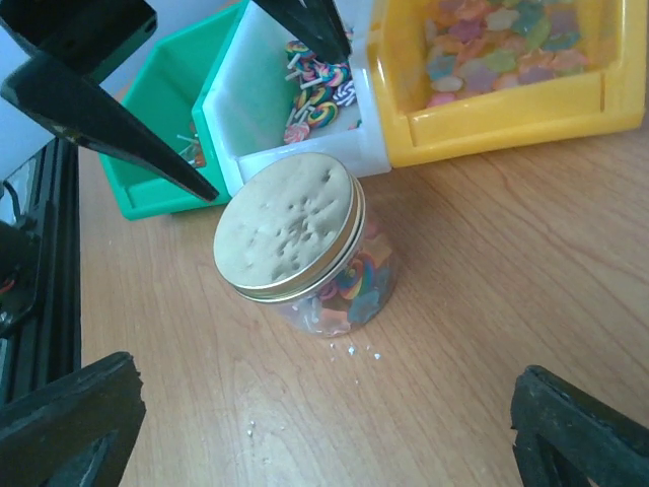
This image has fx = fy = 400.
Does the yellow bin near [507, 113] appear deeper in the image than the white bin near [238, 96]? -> no
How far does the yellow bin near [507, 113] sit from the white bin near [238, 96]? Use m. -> 0.185
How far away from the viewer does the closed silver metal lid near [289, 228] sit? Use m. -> 0.189
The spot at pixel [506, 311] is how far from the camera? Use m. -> 0.189
